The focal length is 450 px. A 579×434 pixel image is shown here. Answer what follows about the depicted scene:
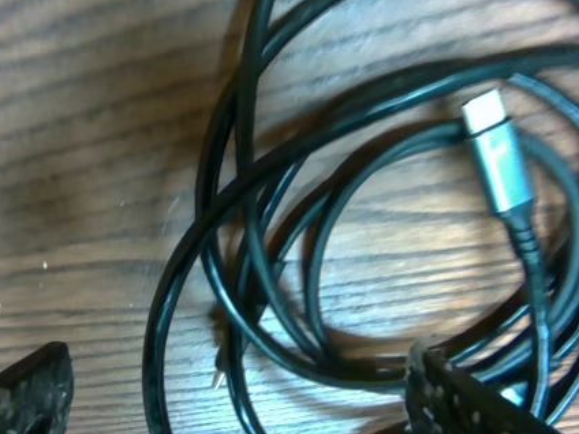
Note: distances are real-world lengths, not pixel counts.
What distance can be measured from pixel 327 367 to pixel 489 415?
73 mm

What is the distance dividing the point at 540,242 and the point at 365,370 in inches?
2.53

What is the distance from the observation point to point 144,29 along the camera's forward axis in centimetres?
10.1

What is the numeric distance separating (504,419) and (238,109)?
80 millimetres

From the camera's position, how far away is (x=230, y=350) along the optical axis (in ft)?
0.432

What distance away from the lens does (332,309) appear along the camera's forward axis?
0.134 metres

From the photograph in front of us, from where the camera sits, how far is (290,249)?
12.6 centimetres

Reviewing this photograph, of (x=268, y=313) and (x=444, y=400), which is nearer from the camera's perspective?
(x=444, y=400)

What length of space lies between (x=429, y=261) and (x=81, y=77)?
10.6 centimetres

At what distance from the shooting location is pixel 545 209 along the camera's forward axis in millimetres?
133

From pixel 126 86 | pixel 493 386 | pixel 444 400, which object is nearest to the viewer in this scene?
pixel 444 400

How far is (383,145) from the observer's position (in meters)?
0.118

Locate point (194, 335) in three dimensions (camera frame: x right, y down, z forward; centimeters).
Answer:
(-2.9, 3.5, 13.1)

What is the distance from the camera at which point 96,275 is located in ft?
0.394

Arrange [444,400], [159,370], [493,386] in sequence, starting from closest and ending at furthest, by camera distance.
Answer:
[444,400]
[159,370]
[493,386]

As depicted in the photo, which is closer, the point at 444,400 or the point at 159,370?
the point at 444,400

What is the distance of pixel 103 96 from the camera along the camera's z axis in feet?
0.342

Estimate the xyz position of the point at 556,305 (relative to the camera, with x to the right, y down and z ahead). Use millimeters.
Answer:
(77, 26, 137)

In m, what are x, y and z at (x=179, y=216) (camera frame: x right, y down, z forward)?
(-0.030, 0.000, 0.118)

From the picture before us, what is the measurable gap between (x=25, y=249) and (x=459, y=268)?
4.87 inches

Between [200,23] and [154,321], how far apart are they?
0.077m

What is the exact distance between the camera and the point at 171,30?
0.102m

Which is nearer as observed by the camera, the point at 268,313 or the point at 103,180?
the point at 103,180
